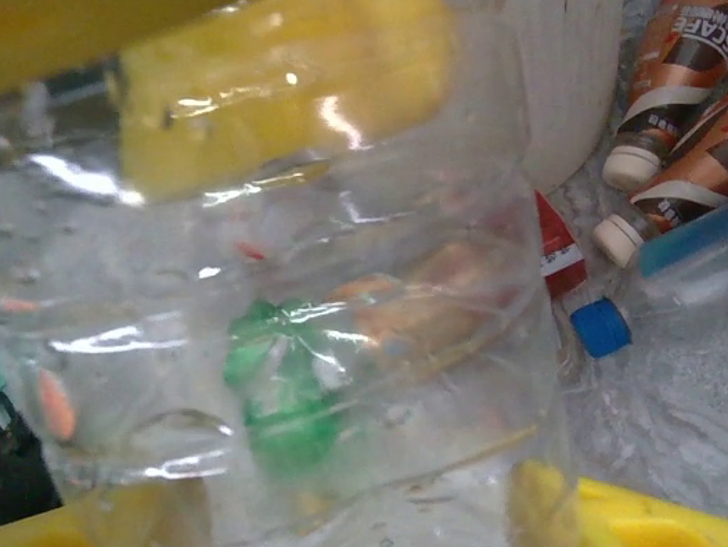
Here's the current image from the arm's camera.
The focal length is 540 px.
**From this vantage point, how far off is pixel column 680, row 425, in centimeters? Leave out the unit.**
30.1

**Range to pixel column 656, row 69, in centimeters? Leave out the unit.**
35.0

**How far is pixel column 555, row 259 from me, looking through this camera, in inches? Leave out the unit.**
12.2

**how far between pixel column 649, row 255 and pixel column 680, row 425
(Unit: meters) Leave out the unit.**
0.097

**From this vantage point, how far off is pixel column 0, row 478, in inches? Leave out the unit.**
16.7

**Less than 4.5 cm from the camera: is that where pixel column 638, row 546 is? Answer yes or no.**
No

